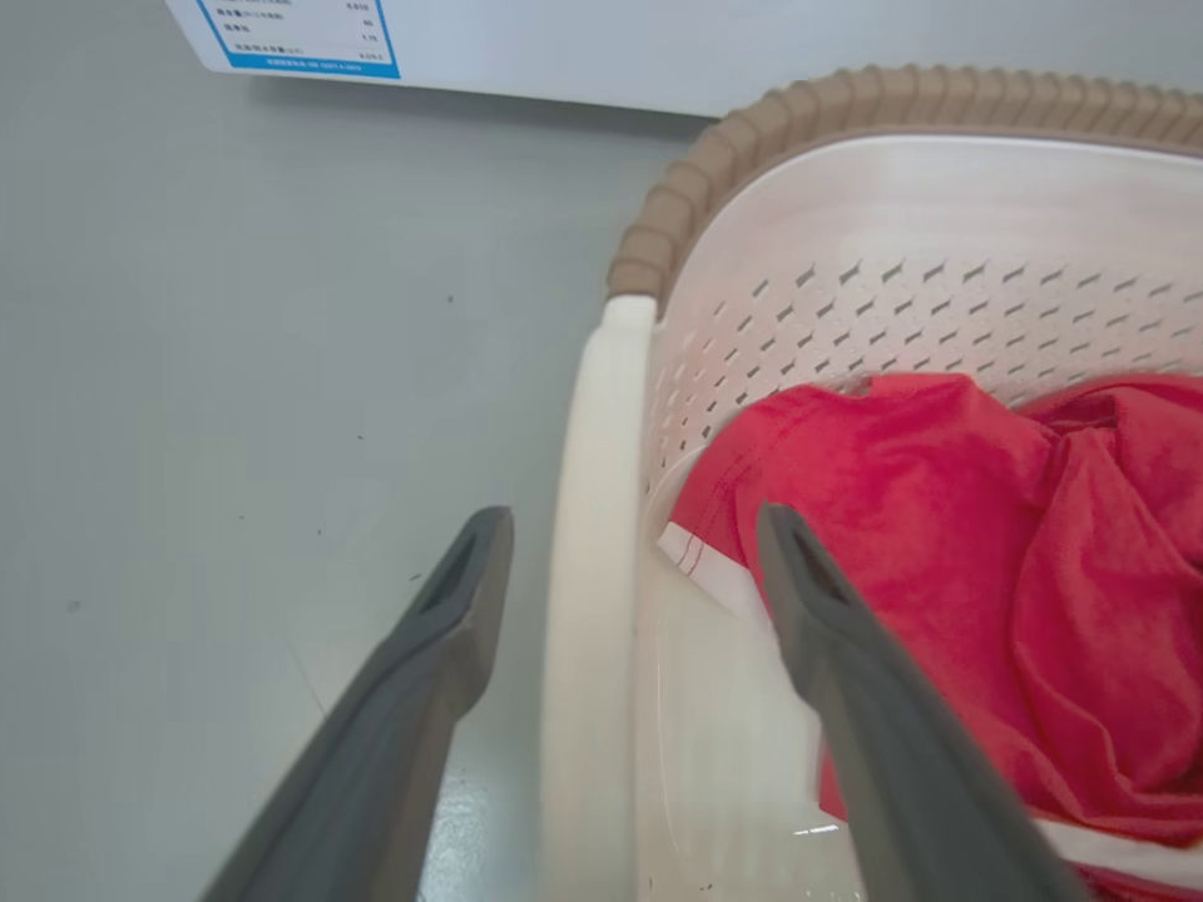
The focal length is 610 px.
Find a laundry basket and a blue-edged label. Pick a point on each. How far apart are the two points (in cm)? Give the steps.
Laundry basket: at (1034, 233), depth ≈ 15.2 cm
Blue-edged label: at (282, 35), depth ≈ 20.7 cm
Gap across the image ≈ 24.2 cm
Depth gap = 20.7 − 15.2 = 5.5 cm
Straight-line distance = √(gap across the image² + depth gap²) = √(24.2² + 5.5²) = 24.8 cm
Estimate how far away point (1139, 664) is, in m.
0.169
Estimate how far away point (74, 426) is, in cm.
23.1
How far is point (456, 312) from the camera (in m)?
0.252
